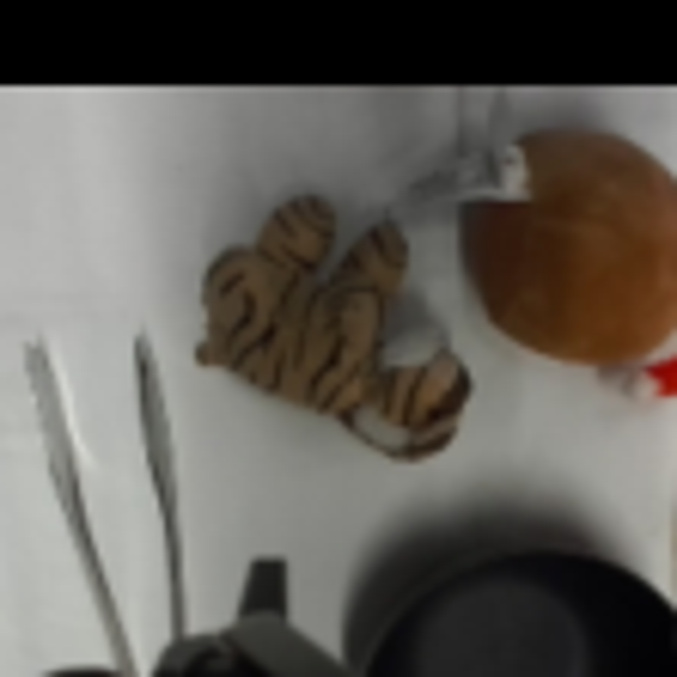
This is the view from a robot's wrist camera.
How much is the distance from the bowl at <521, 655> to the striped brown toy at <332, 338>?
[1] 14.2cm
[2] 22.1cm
2
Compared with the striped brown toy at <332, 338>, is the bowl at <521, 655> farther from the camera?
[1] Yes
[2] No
1
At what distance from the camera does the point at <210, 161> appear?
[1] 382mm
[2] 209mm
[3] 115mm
1
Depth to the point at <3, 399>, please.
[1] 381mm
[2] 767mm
1
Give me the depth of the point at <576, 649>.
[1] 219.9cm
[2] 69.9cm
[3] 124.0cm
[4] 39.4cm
4
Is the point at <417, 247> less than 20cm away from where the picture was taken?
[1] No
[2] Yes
1
